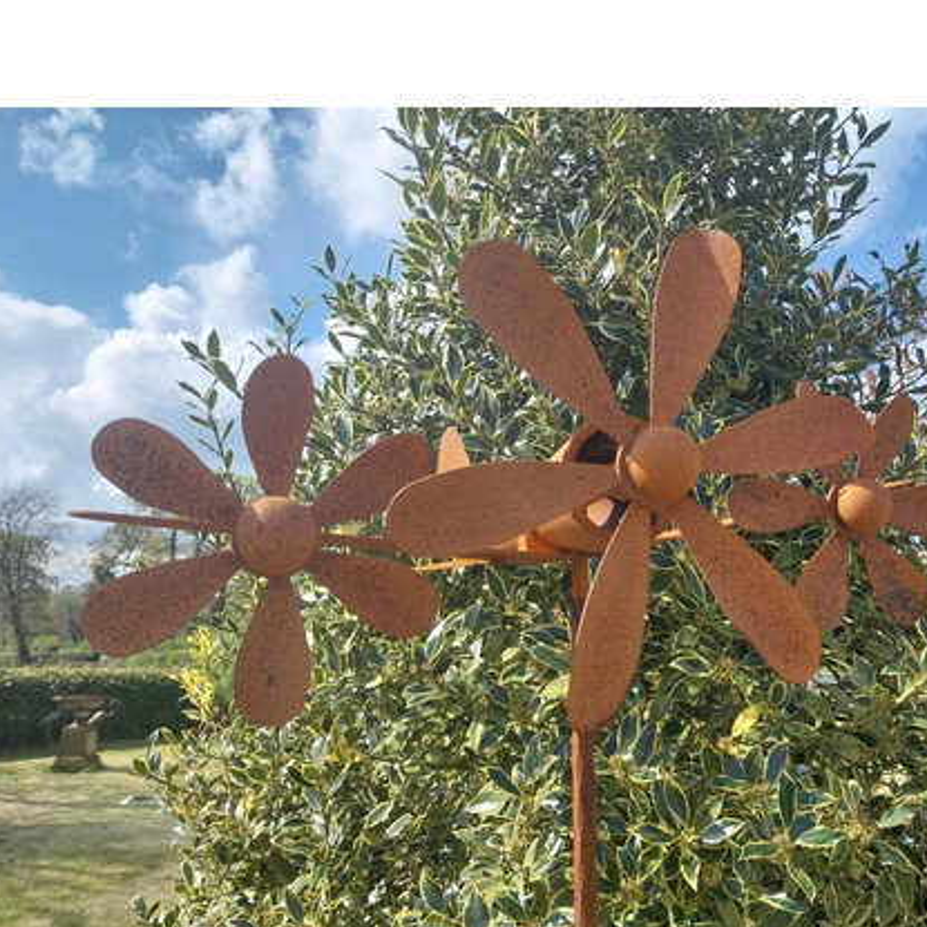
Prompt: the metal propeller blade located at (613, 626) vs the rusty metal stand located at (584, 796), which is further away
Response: the rusty metal stand

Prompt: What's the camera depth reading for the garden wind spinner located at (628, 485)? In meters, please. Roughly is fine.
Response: approx. 0.66 meters

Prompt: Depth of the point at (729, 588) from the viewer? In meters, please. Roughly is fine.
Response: approx. 0.67 meters

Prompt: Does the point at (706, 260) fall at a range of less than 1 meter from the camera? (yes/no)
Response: yes

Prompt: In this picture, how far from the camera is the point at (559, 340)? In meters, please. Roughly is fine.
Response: approx. 0.66 meters

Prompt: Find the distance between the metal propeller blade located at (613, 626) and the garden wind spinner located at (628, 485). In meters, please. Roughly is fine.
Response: approx. 0.10 meters

